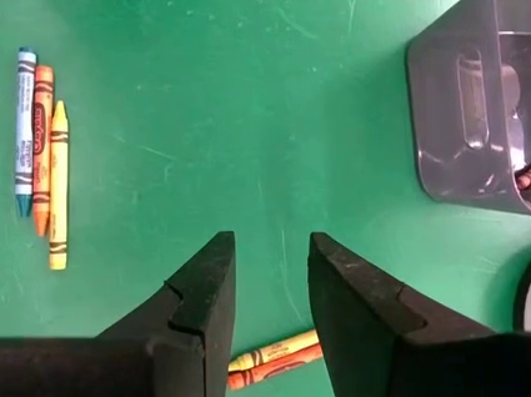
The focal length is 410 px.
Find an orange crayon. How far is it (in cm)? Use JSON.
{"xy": [45, 75], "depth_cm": 22.1}
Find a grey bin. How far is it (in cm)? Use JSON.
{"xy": [525, 69], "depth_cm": 31.5}
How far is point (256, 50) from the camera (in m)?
0.261
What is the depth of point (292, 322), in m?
0.258
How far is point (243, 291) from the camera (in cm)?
25.1
